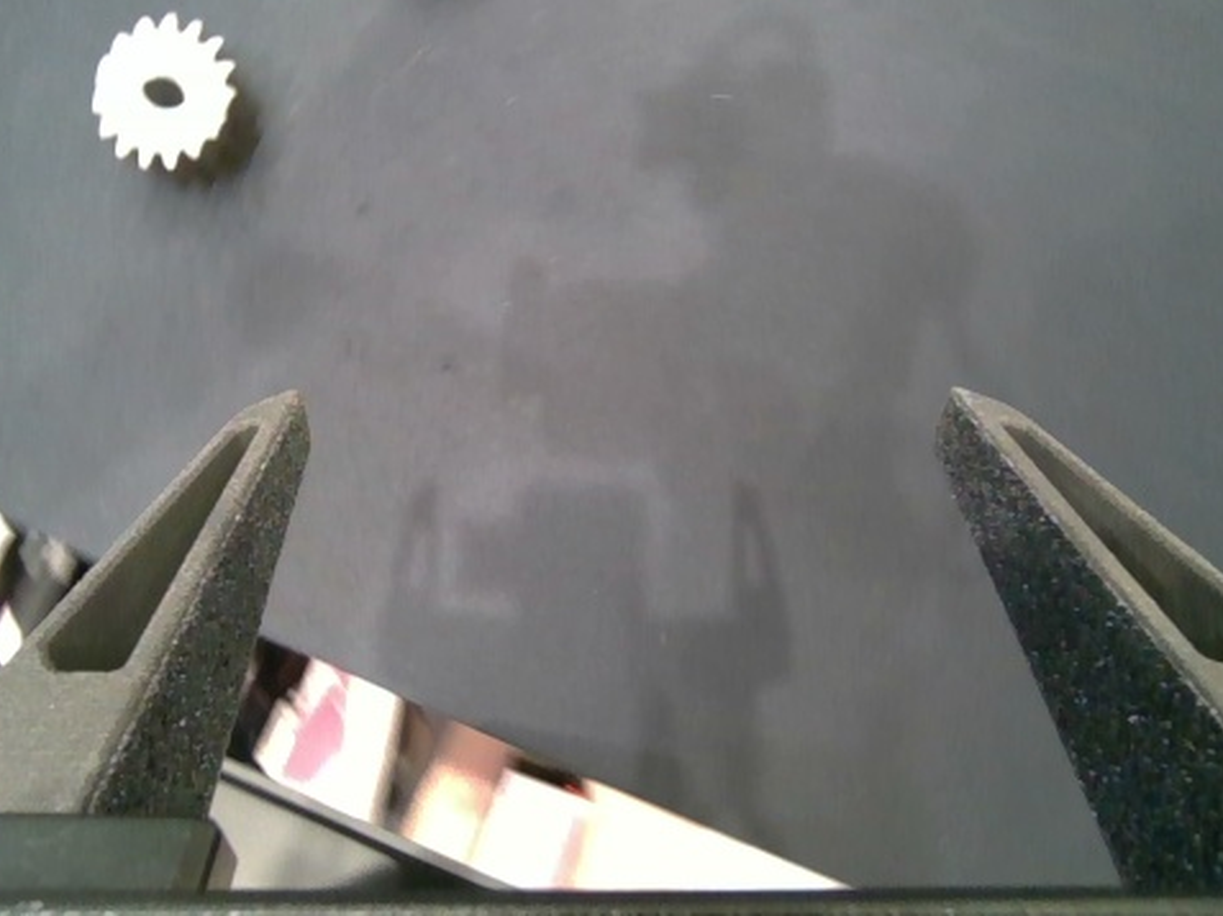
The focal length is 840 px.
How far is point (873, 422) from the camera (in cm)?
26.7
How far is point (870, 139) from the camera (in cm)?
26.8
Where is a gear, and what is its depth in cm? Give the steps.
Pixel: (162, 96)
Endpoints: (97, 67), (229, 117)
Size in the image = sqrt((229 - 97)^2 + (117 - 67)^2) = 141 px
Real size: about 4.4 cm
Depth = focal length * real size / size in the image = 840 * 4.4 / 141 = 26.2 cm
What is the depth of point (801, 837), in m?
0.266
